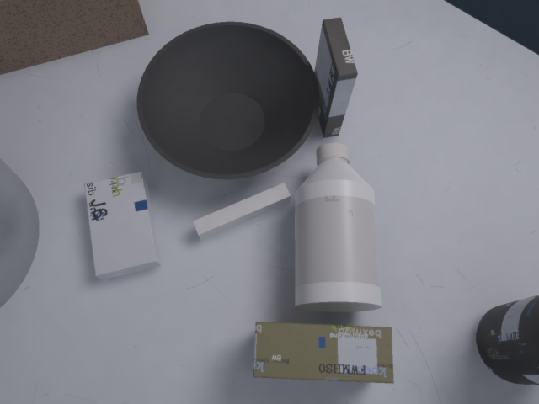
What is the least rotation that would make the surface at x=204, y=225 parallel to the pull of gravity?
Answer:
90 deg.
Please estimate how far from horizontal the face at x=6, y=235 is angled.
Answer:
89 deg.
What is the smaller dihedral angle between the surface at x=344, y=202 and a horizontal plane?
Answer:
4 deg.
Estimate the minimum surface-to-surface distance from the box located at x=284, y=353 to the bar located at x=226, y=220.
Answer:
0.095 m.
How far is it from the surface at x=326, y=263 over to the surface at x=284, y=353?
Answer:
0.074 m.
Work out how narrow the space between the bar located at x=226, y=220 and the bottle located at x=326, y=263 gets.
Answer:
0.007 m.
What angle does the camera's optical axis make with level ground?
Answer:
70 deg.
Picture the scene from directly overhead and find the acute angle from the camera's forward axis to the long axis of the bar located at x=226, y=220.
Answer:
65 deg.
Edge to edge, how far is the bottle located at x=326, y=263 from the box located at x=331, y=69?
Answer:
0.031 m.
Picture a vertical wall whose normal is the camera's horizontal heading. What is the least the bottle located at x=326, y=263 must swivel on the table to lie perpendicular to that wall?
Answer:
0 deg.
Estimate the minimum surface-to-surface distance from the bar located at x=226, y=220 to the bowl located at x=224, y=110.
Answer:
0.022 m.
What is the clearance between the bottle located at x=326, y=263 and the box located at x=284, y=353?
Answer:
0.016 m.
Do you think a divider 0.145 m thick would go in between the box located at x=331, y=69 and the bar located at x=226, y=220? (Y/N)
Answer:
N.
